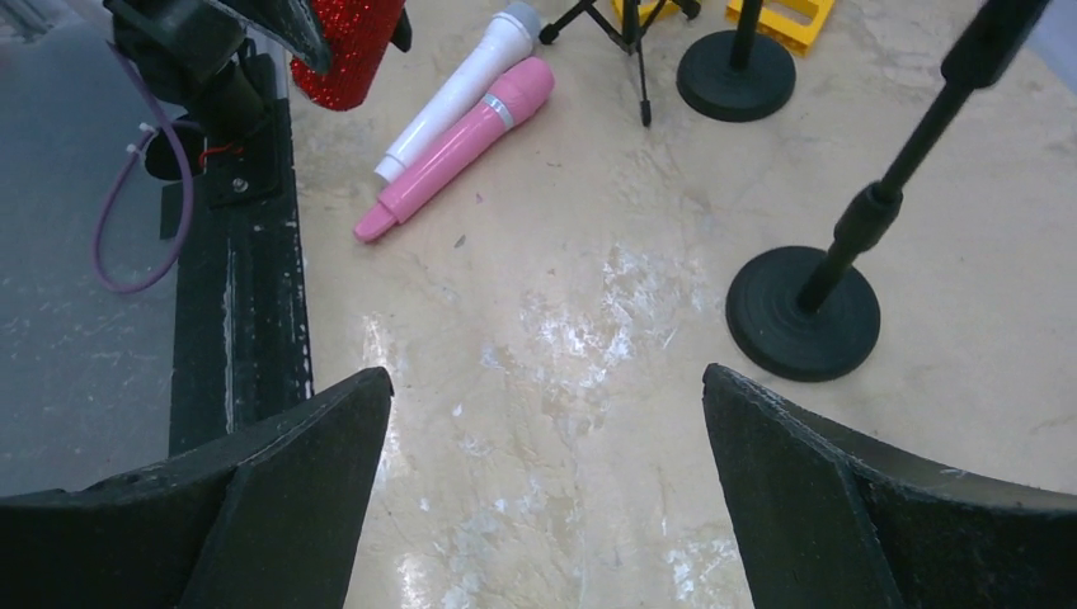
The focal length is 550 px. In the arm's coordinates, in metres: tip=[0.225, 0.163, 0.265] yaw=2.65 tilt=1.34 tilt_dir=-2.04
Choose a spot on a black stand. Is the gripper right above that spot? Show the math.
Black stand: at (803, 315)
Going straight down, the gripper lands at: (582, 543)
Gap right in the picture ≈ 0.168 m
Gap up in the picture ≈ 0.150 m
Picture right, in the arm's axes = (cos(yaw), sin(yaw)) = (cos(2.65), sin(2.65)) = (-0.882, 0.472)
Picture up, in the arm's axes = (-sin(yaw), cos(yaw)) = (-0.472, -0.882)
Move = gap right * picture right + gap up * picture up = 0.168 * (-0.882, 0.472) + 0.150 * (-0.472, -0.882) = (-0.219, -0.053) m
Target = tip + move = (0.225, 0.163) + (-0.219, -0.053) = (0.006, 0.110) m
Length of the move = sqrt((-0.219)^2 + (-0.053)^2) = 0.225 m
Lined up (within 0.02 m)? 0.225 >= 0.02, so no
